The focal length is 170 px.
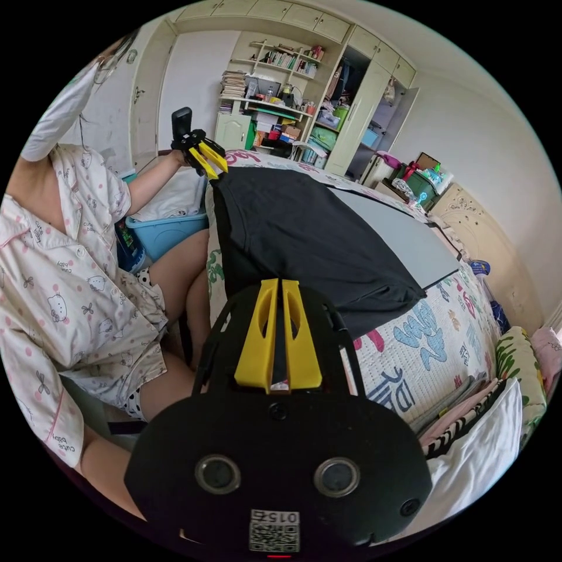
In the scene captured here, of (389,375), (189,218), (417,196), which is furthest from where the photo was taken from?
(417,196)

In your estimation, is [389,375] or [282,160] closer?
[389,375]

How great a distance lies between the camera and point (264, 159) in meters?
0.72

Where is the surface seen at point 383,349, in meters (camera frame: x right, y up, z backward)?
(0.191, -0.114, -0.268)

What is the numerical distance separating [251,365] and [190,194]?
980 millimetres

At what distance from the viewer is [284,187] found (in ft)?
1.52

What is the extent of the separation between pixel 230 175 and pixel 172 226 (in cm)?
50.0

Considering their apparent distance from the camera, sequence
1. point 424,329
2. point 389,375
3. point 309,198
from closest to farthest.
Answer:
point 389,375 → point 424,329 → point 309,198

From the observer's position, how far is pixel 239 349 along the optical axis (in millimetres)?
71

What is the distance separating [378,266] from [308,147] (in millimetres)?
2548

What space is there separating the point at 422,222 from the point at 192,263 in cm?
207.6

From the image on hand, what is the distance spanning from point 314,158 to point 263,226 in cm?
332.9

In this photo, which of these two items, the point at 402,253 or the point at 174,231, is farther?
the point at 174,231

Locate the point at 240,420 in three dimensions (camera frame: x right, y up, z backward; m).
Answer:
(-0.013, -0.042, -0.043)

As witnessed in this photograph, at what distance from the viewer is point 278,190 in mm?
442

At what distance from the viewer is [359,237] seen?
396mm

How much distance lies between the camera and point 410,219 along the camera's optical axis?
3.240 ft

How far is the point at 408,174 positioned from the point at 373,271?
2.81 metres

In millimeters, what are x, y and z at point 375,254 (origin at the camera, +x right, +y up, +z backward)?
(230, 85, -367)

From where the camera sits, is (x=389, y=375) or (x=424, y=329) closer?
(x=389, y=375)

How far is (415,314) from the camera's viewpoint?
1.128 ft

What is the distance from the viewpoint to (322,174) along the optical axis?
2.935 ft

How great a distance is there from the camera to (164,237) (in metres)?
0.76
